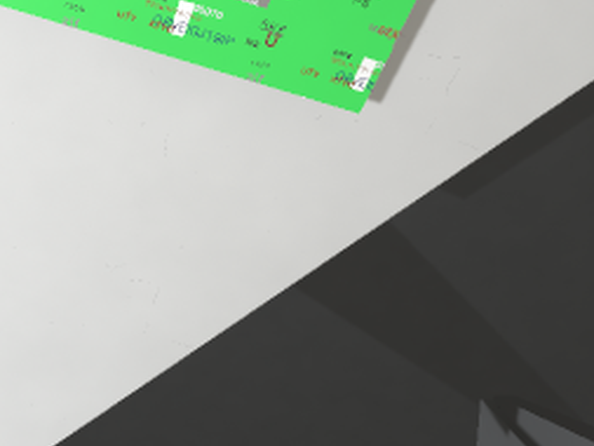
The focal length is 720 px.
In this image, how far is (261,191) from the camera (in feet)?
1.046

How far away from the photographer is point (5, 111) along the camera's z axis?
0.277 metres

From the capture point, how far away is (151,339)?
1.178ft

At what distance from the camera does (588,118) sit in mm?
1212
